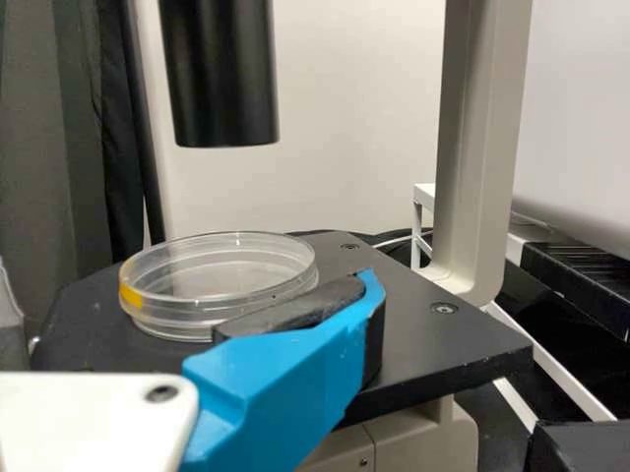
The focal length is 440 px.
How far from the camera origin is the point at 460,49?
0.742ft

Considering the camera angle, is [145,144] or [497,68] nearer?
[497,68]

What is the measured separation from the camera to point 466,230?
23.9cm

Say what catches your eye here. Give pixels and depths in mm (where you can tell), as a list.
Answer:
- black cylinder [221,79]: 171 mm
- dish [221,270]

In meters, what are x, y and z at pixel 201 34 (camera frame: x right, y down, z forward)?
(-0.041, -0.074, 0.166)

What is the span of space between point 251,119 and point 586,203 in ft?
0.78

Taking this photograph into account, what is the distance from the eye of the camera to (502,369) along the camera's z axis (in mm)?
165

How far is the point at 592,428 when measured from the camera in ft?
0.51

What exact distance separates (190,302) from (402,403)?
8.9 centimetres

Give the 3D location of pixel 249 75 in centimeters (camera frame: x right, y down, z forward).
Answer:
(-2.4, -6.1, 17.4)

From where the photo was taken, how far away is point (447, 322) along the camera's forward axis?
0.612ft

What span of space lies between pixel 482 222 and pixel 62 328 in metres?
0.21

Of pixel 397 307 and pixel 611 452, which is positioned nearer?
pixel 611 452

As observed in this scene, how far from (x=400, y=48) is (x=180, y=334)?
0.98m

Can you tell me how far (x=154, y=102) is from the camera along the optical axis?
1009 mm

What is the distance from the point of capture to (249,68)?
173 mm

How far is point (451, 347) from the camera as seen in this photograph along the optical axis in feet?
0.56
